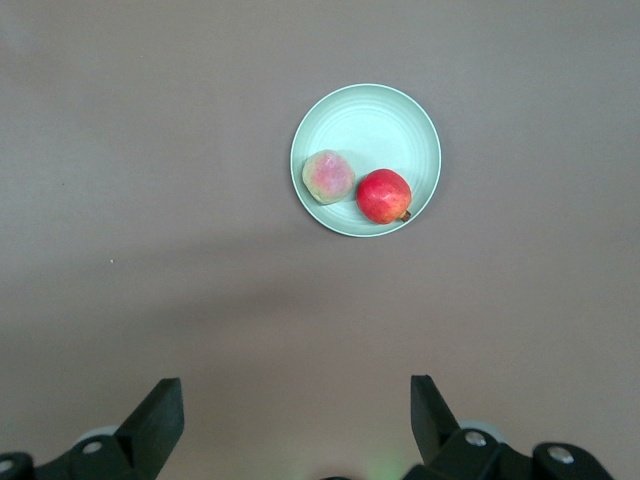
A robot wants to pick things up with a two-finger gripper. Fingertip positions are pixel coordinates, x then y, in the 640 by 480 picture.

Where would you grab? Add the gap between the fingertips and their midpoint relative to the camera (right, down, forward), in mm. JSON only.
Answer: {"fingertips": [[309, 201], [346, 151]], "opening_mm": 90, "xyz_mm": [8, -94, 566]}

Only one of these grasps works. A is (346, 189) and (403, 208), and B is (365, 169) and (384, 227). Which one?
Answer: B

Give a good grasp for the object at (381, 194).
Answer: [[371, 224], [395, 168]]

